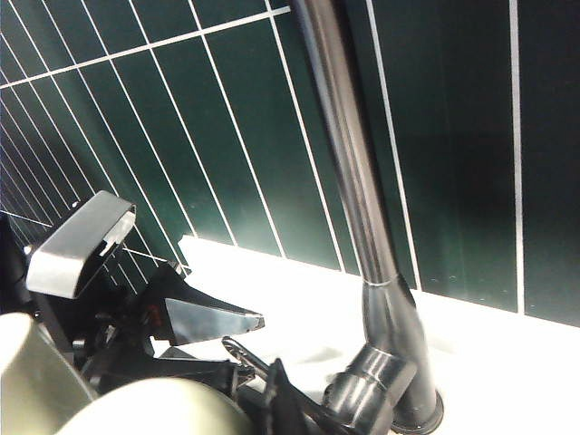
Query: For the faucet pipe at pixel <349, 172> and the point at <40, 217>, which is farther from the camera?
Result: The point at <40, 217>.
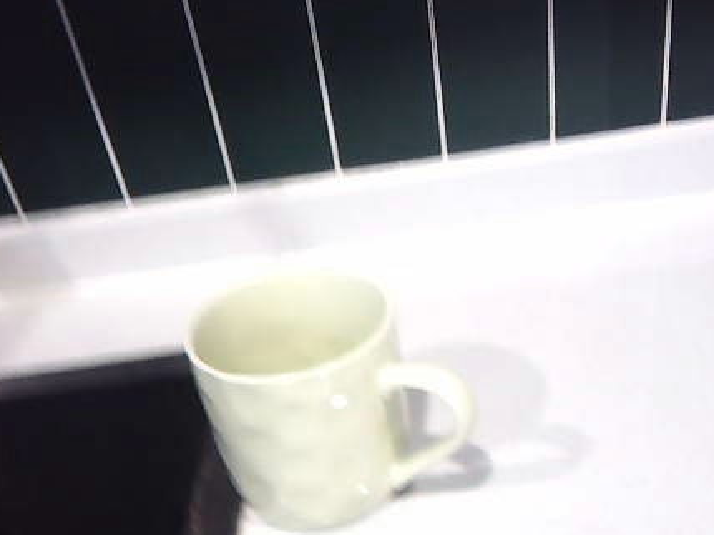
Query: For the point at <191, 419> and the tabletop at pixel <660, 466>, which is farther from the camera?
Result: The point at <191, 419>.
